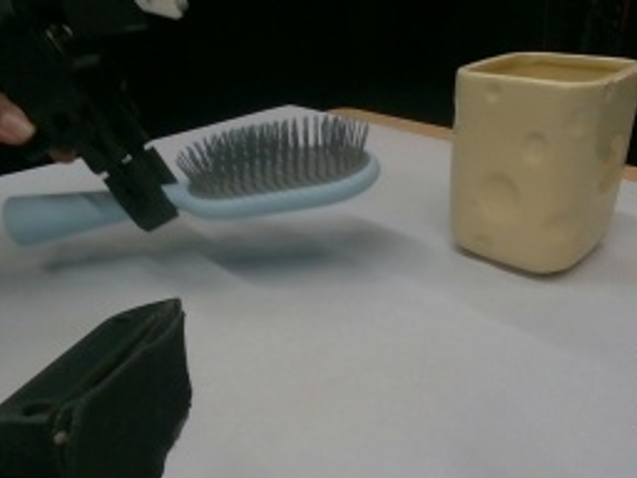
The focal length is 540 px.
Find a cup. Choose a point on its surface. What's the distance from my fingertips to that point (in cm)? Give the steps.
Where the fingertips would meet: pixel (402, 329), depth ≈ 11.2 cm
Cup: pixel (546, 105), depth ≈ 26.8 cm
Forward = object depth − fingertip depth = 26.8 − 11.2 = 15.6 cm
Right of the fingertips ≈ 8.4 cm
Down from the fingertips ≈ -10.2 cm
Straight-line distance = √(forward² + right² + down²) = √(15.6² + 8.4² + (-10.2)²) = 20.4 cm
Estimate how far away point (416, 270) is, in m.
0.34
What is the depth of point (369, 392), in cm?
24.4
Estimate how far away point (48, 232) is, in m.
0.35
